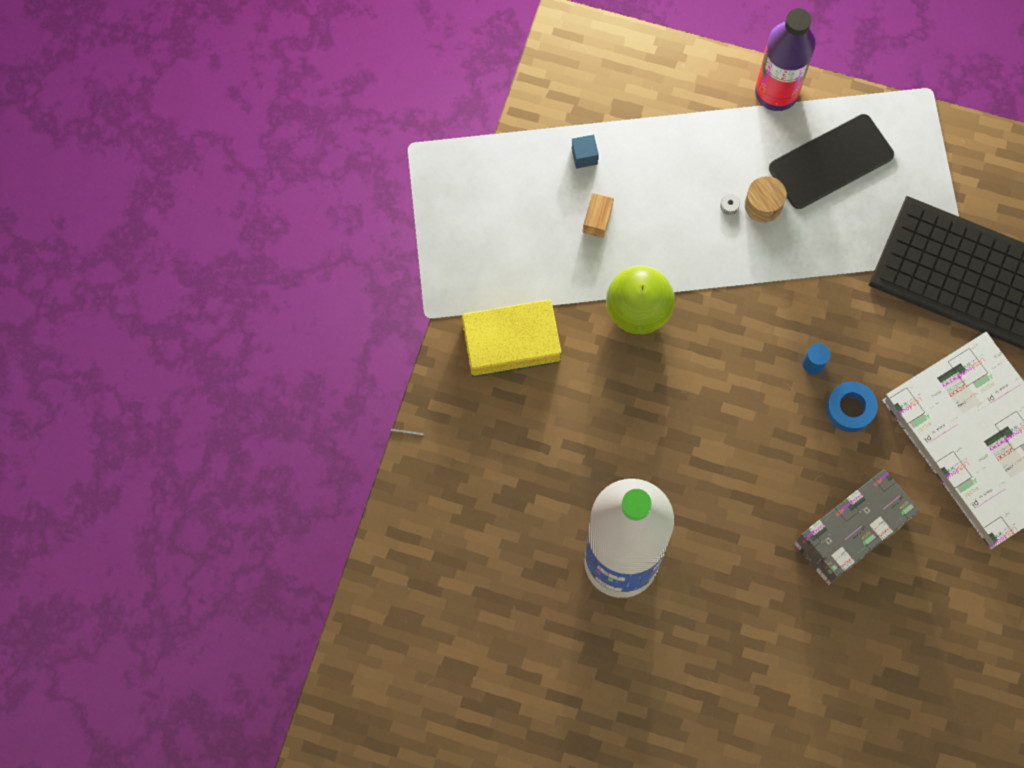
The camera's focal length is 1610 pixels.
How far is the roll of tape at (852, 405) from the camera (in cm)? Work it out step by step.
True span ≈ 6.3 cm
Endpoints: (833, 424), (869, 389)
Span in the image = sqrt((869 - 833)^2 + (424 - 389)^2) = 50 px
Depth = focal length * true span / span in the image = 1610 * 6.3 / 50 = 202.9 cm
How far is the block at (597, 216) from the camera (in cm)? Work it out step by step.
True span ≈ 5.4 cm
Endpoints: (592, 235), (603, 195)
Span in the image = sqrt((603 - 592)^2 + (235 - 195)^2) = 41 px
Depth = focal length * true span / span in the image = 1610 * 5.4 / 41 = 212.0 cm
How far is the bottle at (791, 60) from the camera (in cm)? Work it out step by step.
True span ≈ 5.6 cm
Endpoints: (764, 53), (808, 65)
Span in the image = sqrt((808 - 764)^2 + (65 - 53)^2) = 46 px
Depth = focal length * true span / span in the image = 1610 * 5.6 / 46 = 196.0 cm
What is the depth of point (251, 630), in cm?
271.1
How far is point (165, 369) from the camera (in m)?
2.849
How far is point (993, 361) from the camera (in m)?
1.958
